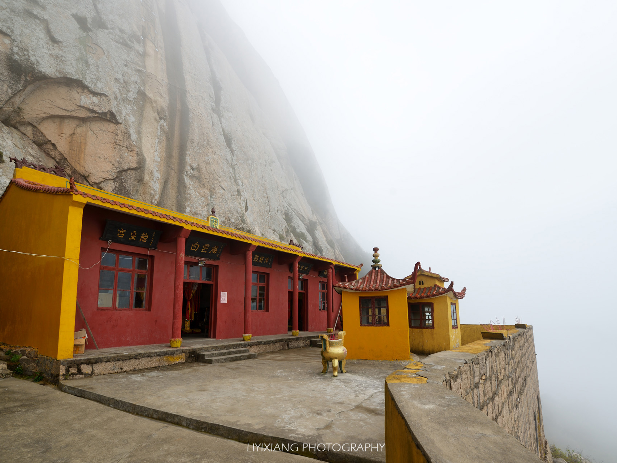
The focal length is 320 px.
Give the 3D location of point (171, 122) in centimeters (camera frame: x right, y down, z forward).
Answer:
(-1083, -860, 2593)

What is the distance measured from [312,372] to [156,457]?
4111 mm

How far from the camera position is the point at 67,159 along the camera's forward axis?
1901cm

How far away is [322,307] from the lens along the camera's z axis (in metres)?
16.1

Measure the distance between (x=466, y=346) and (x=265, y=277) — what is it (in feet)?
25.8

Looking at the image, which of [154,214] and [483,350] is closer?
[483,350]

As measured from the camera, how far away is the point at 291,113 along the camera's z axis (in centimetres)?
5474

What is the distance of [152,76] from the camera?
84.2ft

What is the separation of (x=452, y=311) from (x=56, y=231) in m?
10.5

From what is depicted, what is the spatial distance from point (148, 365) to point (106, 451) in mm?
4594

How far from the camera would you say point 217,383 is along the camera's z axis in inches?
226

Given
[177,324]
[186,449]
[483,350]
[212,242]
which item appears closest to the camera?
[186,449]

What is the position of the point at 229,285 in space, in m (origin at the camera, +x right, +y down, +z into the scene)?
(-2.74, 1.85, 11.25)

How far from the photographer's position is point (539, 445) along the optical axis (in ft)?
39.5

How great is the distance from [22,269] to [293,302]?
318 inches

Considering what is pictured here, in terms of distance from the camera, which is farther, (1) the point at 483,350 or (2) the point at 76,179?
(2) the point at 76,179

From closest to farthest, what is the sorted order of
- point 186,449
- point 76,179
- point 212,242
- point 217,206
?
point 186,449 < point 212,242 < point 76,179 < point 217,206

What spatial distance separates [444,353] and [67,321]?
6.91 meters

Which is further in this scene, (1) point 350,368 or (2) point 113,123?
(2) point 113,123

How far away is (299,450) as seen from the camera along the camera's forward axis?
2975 millimetres

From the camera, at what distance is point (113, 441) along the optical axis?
3.32m

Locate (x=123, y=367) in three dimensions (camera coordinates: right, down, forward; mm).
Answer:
(-3819, 2803, 6789)

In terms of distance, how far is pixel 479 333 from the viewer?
15647 mm
